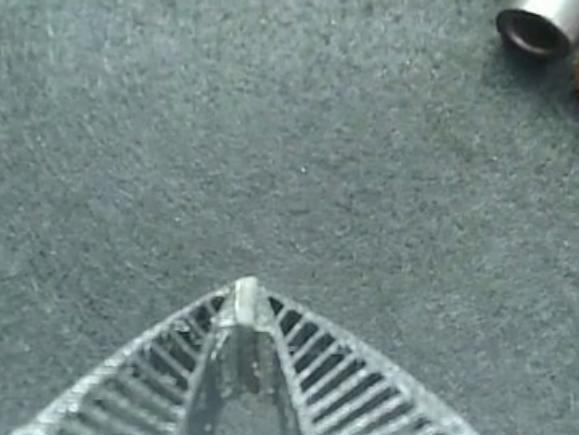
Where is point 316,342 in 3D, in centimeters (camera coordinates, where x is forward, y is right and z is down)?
(10.8, 0.4, 1.8)

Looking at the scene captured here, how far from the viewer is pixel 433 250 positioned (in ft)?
0.488

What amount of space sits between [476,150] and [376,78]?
0.026 meters

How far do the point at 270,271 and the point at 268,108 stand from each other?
35mm

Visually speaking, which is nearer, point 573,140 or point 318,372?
point 318,372

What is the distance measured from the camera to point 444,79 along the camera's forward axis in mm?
155

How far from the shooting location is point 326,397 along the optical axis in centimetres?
9.8

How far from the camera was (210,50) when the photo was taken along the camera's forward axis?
159 millimetres

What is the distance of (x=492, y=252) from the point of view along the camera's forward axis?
0.148 m

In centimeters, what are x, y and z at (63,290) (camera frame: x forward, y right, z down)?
(15.2, -4.6, 1.5)

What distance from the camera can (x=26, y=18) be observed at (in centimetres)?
16.4

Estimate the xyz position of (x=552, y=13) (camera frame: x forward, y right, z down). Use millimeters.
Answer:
(140, 51, -40)

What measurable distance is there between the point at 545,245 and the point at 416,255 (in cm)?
2.6

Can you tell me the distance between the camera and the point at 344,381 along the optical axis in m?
0.100

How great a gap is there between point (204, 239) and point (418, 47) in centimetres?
6.2

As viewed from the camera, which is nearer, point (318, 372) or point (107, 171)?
point (318, 372)

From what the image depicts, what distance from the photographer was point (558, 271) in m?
0.146

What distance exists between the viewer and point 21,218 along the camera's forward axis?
0.510 ft

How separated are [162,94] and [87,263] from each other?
0.039m

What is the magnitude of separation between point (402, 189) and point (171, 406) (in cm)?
7.3

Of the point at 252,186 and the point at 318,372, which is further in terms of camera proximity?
the point at 252,186
